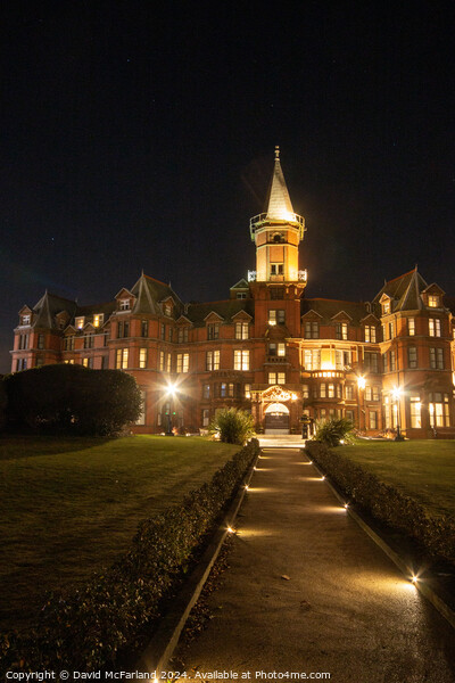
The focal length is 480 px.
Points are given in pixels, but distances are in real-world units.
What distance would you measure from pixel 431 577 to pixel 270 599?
8.09 feet

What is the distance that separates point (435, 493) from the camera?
1473 centimetres

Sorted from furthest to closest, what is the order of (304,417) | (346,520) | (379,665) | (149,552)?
(304,417), (346,520), (149,552), (379,665)

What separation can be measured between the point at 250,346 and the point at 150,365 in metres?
12.0

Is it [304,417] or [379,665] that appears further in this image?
[304,417]

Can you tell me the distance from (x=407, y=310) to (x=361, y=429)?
14.8 metres

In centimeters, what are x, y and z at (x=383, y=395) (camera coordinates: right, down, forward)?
(1909, 660, 5872)

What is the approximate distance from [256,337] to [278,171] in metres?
23.6

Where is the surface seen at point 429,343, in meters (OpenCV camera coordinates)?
(22.81, 0.19, 54.34)

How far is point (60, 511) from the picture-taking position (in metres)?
11.3

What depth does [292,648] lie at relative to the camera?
5.28m

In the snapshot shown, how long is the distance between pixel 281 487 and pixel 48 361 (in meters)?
52.8

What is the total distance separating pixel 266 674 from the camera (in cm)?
479

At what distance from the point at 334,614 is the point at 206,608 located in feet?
5.56

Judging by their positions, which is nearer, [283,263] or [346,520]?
[346,520]

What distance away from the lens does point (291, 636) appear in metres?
5.55

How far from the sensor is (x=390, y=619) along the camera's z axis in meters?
6.11

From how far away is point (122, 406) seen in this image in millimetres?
28625

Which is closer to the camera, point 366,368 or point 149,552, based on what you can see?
point 149,552

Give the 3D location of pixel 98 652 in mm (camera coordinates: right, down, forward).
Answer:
(-1120, 2698, 4172)

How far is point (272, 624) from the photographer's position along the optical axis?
5.93m

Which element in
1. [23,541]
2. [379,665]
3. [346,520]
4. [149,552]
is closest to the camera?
[379,665]

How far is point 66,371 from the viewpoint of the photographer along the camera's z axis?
90.5 ft
